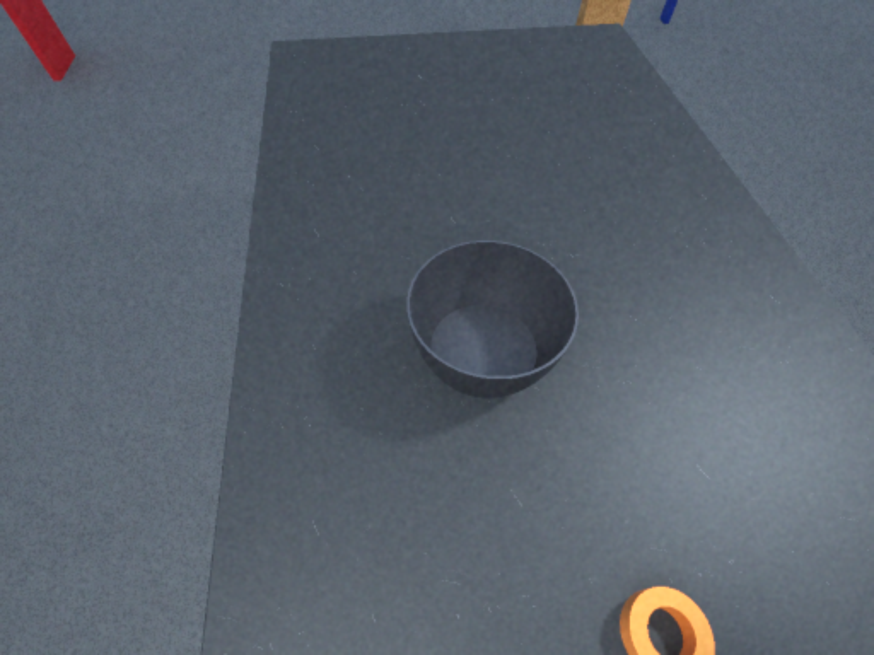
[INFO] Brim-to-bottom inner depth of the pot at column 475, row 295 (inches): 2.9 inches
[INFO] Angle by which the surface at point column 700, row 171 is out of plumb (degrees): 90°
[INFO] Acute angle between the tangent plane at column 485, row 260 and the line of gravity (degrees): 8°
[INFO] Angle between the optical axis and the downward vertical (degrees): 33°
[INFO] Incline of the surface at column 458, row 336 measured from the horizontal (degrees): 0°
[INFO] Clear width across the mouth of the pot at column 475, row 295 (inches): 5.5 inches
